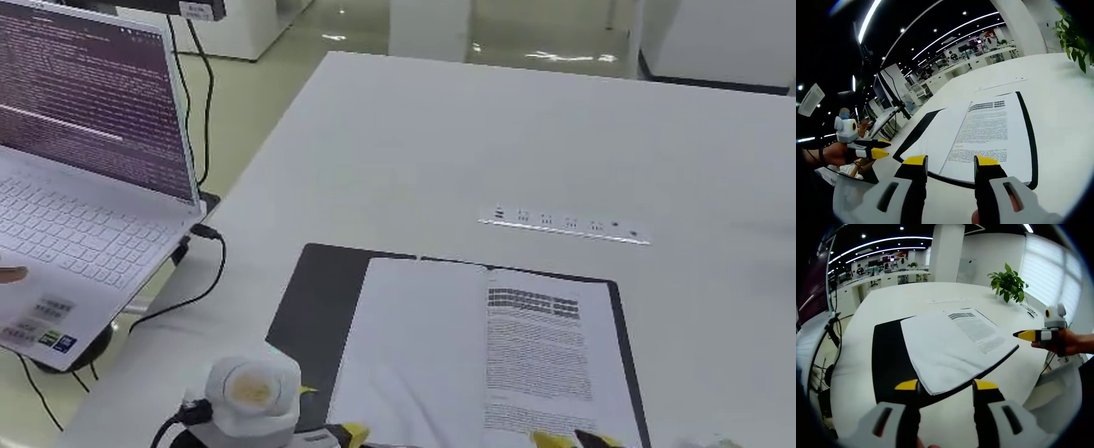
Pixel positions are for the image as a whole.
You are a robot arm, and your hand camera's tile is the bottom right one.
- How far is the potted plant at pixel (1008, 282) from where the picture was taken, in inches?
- 25.7 inches
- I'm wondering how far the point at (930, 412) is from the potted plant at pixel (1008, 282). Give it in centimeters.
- 100.0 centimeters
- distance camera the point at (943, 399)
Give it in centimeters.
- 17.1 centimeters
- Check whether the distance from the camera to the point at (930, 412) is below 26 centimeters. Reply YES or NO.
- YES
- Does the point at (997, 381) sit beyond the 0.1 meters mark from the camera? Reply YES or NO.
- YES
